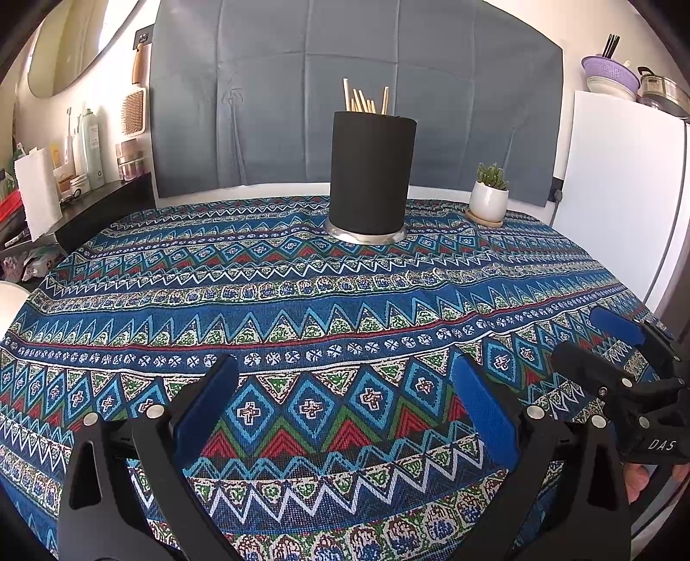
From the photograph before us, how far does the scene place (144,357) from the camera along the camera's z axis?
157 millimetres

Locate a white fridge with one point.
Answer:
[621, 190]

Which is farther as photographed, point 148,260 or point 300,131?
point 300,131

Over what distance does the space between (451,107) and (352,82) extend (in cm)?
25.3

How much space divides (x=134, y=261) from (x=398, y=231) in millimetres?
367

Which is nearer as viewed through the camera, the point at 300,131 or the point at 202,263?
the point at 202,263

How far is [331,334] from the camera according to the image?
0.654 feet

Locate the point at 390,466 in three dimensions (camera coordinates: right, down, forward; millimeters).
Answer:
(25, 98, 115)

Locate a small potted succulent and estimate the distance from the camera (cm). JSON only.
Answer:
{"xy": [489, 196], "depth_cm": 43.2}

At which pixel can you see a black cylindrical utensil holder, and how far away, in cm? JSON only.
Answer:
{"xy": [371, 172], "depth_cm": 29.5}

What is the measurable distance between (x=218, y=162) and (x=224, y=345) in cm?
51.5

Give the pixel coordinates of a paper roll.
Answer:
[36, 194]

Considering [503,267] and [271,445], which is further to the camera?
[503,267]

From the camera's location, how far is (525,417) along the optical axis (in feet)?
0.199

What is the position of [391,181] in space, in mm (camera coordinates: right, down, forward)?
(58, -123, 305)

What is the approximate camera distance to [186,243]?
0.317 m

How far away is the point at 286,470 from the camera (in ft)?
0.361

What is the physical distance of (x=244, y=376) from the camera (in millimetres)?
160

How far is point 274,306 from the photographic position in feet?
0.732

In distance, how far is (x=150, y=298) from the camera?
21.3 cm

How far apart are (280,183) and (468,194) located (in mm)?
503
